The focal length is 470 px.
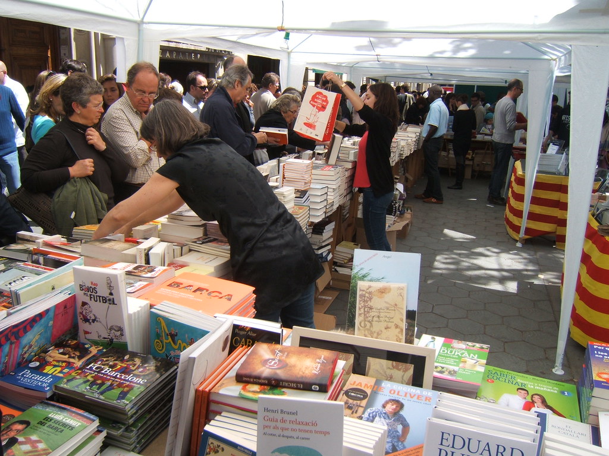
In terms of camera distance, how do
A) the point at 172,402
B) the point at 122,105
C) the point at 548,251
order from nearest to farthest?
the point at 172,402 < the point at 122,105 < the point at 548,251

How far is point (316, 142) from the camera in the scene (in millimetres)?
5066

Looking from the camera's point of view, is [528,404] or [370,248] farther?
[370,248]

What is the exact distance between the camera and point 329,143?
444cm

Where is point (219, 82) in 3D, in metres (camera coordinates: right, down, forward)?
(-0.67, -1.16, 3.73)

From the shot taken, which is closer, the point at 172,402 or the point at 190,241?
the point at 172,402

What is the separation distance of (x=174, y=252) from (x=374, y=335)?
4.14ft

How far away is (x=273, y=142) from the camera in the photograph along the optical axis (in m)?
4.56

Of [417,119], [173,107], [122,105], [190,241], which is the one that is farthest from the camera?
[417,119]

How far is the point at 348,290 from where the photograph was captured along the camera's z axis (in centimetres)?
457

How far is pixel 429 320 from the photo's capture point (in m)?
4.03

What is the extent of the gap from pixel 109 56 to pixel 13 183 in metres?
4.37

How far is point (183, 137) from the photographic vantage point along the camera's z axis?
6.83ft

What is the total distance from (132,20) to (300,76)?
2.83 meters

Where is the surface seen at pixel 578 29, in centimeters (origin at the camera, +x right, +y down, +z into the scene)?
(180, -131, 309)

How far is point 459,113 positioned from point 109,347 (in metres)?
8.97

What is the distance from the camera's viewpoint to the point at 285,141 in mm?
4562

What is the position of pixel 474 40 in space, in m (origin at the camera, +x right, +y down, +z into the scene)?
(2.15, -2.38, 5.96)

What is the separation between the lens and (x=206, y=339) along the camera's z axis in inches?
47.9

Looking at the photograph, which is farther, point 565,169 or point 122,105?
point 565,169

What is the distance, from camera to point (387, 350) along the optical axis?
1318 mm

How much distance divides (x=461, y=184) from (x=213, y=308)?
358 inches

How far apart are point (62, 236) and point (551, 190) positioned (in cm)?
568
